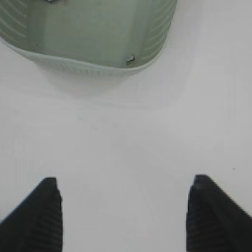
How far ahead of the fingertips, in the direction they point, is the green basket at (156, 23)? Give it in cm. 28.9
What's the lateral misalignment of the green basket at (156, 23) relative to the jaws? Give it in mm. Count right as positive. 40
